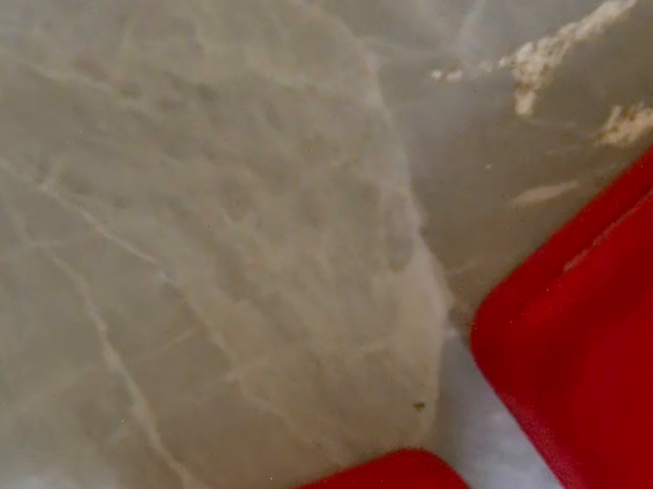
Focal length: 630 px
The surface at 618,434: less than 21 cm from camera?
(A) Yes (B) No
A
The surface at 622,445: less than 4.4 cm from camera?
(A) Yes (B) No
B
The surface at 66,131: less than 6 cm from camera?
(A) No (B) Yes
A
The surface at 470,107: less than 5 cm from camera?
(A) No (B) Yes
A
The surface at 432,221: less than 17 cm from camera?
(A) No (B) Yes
B
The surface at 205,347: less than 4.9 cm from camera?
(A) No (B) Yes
A
